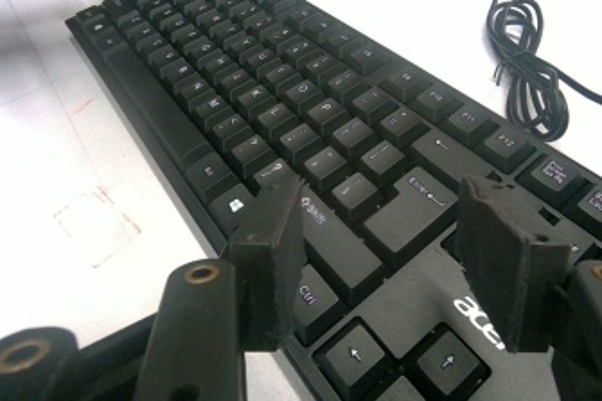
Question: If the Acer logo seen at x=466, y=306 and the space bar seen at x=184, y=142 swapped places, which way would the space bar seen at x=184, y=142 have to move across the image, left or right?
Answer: Right.

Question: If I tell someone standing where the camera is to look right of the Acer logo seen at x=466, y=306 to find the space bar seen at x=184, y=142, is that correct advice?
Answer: No.

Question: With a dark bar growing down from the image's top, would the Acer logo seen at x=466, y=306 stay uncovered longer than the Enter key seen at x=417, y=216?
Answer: Yes.

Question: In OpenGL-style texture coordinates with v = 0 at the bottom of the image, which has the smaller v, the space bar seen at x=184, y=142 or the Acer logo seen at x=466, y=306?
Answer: The Acer logo.

